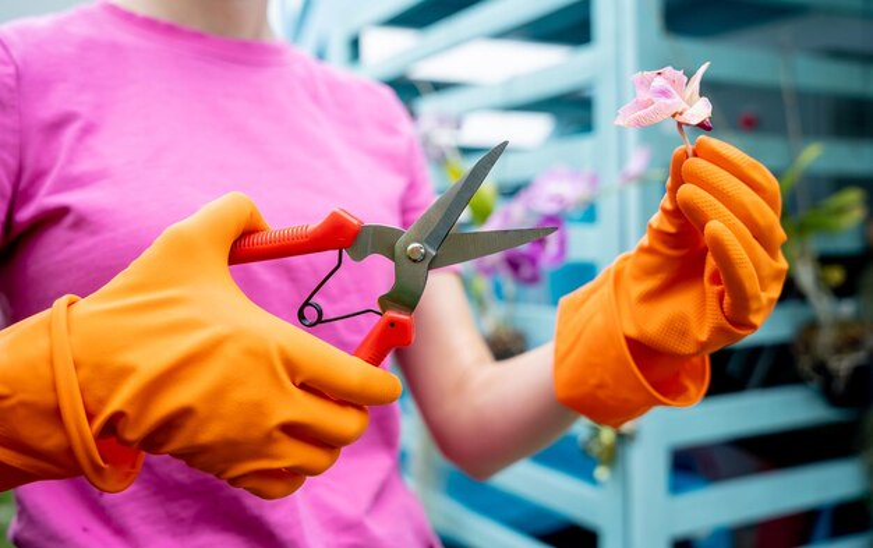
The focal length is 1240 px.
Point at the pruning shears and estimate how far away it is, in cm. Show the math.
Position in the image: (396, 248)
Opposite edges: (232, 262), (552, 229)
Span in the image = √((552 − 232)² + (262 − 229)²) = 322 px
True span ≈ 16.8 cm
Distance from the camera = focal length × true span ÷ span in the image = 1240 × 16.8 ÷ 322 = 64.7 cm
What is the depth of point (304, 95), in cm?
83.0
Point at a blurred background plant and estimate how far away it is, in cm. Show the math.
Position in the image: (819, 279)
Opposite edges: (808, 145), (847, 405)
Span in the image = √((847 − 808)² + (405 − 145)²) = 263 px
True span ≈ 29.1 cm
Distance from the camera = focal length × true span ÷ span in the image = 1240 × 29.1 ÷ 263 = 137.2 cm
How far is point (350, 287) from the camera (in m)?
0.774
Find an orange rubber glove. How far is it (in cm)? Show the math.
Position in the image: (675, 290)
Opposite edges: (583, 413), (764, 168)
Span in the image = √((764 − 583)² + (413 − 168)²) = 305 px
True span ≈ 17.1 cm
Distance from the camera = focal length × true span ÷ span in the image = 1240 × 17.1 ÷ 305 = 69.5 cm
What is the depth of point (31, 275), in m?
0.723
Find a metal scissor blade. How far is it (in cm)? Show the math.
Position in the image: (449, 247)
Opposite edges: (346, 250), (552, 230)
Span in the image = √((552 − 346)² + (250 − 230)²) = 207 px
True span ≈ 10.9 cm
Distance from the camera = focal length × true span ÷ span in the image = 1240 × 10.9 ÷ 207 = 65.3 cm
